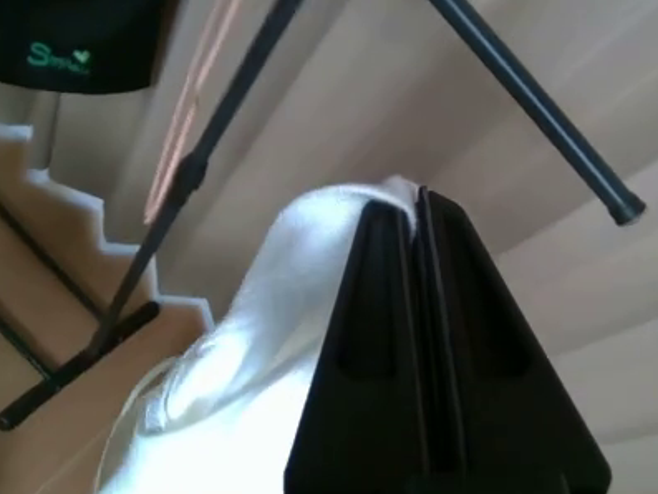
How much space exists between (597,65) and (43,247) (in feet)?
4.11

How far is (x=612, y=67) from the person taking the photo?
56.4 centimetres

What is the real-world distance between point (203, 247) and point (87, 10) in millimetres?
596

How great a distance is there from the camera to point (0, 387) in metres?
1.18

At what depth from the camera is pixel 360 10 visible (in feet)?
2.24

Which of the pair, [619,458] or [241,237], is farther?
[241,237]

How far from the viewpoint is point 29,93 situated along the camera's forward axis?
1.29m

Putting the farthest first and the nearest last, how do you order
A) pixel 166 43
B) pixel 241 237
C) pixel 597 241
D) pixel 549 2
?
pixel 241 237, pixel 166 43, pixel 597 241, pixel 549 2

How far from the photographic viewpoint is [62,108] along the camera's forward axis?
1.15m

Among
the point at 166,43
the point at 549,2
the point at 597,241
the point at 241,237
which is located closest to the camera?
the point at 549,2

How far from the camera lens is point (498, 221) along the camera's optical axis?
2.566ft

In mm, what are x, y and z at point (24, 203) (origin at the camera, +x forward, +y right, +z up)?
(1351, -735, 108)

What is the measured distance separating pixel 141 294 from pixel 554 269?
101.9cm

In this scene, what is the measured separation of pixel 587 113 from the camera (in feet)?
2.00

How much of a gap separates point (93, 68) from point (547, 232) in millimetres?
717

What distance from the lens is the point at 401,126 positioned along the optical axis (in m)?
0.79

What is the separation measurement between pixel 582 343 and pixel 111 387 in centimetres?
102.4

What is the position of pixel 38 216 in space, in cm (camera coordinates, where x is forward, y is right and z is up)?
(135.6, -70.2, 7.6)

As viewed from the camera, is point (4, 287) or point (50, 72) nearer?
point (50, 72)

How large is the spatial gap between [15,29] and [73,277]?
2.299ft

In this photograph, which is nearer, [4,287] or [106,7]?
[106,7]

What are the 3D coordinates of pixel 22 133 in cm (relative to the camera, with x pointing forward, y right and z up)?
(141.5, -77.8, 29.1)

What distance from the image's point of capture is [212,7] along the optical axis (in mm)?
803
